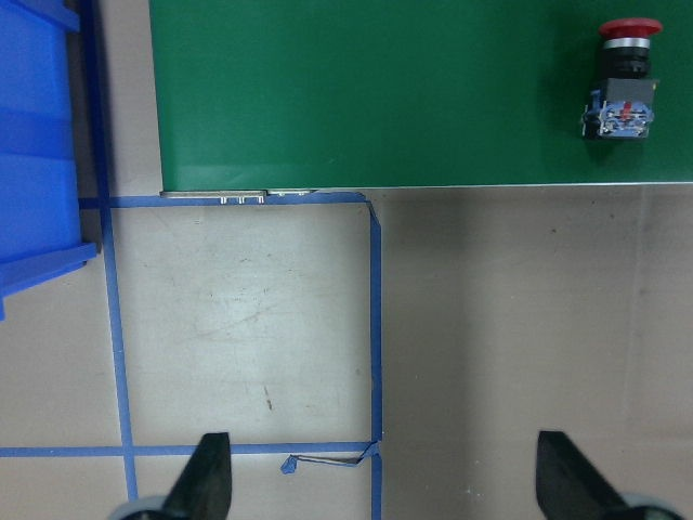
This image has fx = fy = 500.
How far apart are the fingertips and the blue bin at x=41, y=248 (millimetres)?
343mm
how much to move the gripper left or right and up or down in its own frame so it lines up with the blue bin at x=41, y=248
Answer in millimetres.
left by 251mm, then up by 42mm
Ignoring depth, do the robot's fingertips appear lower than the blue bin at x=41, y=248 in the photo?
yes
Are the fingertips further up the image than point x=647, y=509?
yes
